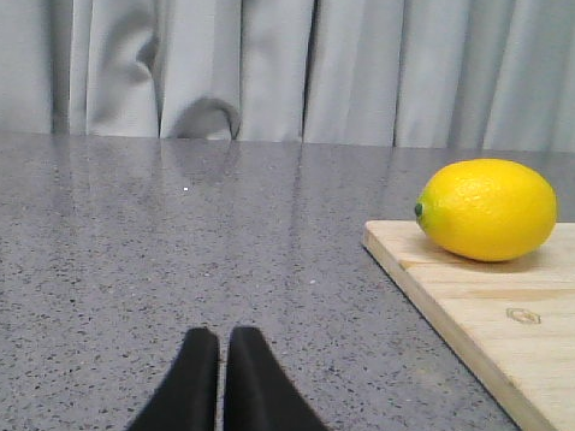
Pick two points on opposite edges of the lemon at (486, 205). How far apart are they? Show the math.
Physical size: about 6.2 cm
Edge pixels: (486, 159), (486, 261)
Size in the image = 261 - 159 = 102 px
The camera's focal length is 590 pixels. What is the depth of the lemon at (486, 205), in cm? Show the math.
Distance from the camera = focal length * physical size / size in the image = 590 * 6.2 / 102 = 35.9 cm
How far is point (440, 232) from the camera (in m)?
0.358
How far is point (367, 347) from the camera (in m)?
0.305
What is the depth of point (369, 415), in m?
0.256
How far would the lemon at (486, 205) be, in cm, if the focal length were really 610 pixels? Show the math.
Distance from the camera = focal length * physical size / size in the image = 610 * 6.2 / 102 = 37.1 cm
